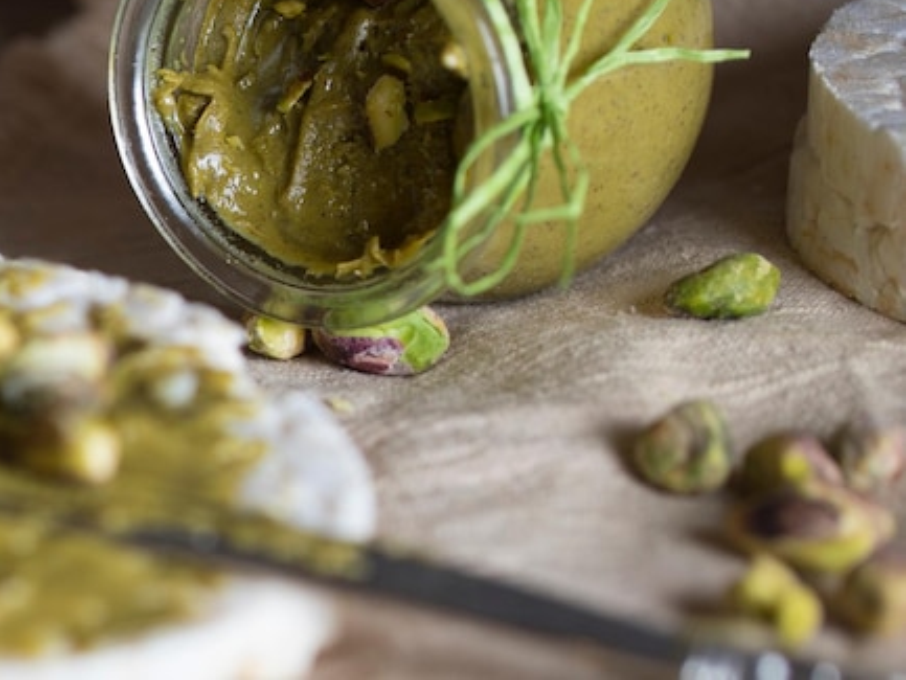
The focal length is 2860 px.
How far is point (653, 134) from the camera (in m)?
0.412
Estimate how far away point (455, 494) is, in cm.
37.9
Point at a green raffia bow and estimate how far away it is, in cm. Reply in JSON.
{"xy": [545, 86], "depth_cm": 38.8}
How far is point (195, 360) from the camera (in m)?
0.368
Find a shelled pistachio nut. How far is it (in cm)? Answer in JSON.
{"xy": [812, 528], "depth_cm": 35.6}
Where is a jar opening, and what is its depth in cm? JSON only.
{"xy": [304, 97], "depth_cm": 41.7}
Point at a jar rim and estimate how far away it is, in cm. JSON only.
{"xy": [147, 44], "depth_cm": 41.7}
